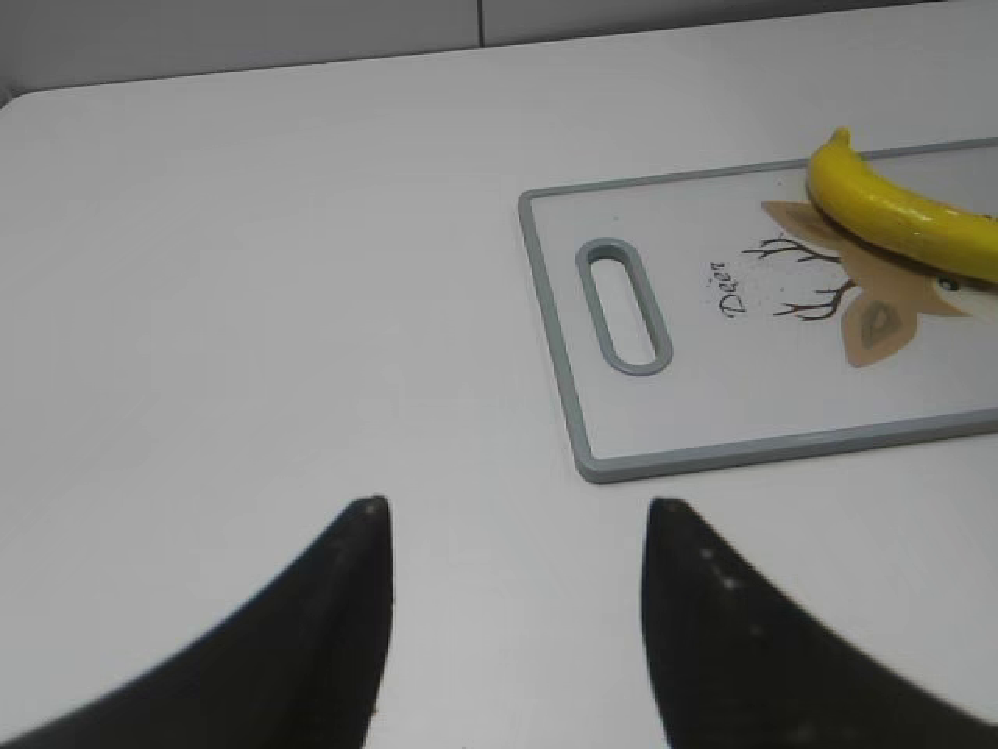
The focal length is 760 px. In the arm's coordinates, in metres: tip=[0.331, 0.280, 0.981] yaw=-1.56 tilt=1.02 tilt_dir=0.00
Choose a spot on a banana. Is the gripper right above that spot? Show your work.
Banana: pixel (955, 241)
Spot straight below the gripper: below the image
Offset right in the image ≈ 0.250 m
Offset up in the image ≈ 0.267 m
Image right, in the arm's axes = (cos(yaw), sin(yaw)) = (cos(-1.56), sin(-1.56)) = (0.011, -1.000)
Image up, in the arm's axes = (-sin(yaw), cos(yaw)) = (1.000, 0.011)
Move = offset right * image right + offset up * image up = 0.250 * (0.011, -1.000) + 0.267 * (1.000, 0.011) = (0.270, -0.247) m
Goal = tip + move = (0.331, 0.280) + (0.270, -0.247) = (0.601, 0.033) m
Length of the move = sqrt(0.270^2 + (-0.247)^2) = 0.366 m
Lined up (within 0.02 m)? 0.366 >= 0.02, so no
